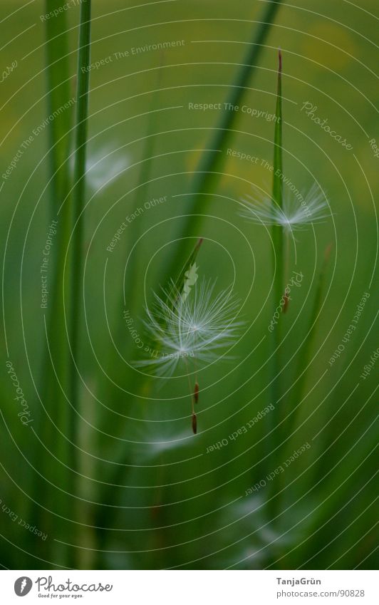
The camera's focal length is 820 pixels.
1. Tell me the actual length of the white dandelion seed parachute near <288, 210>. A rough figure will do.
1 centimetre
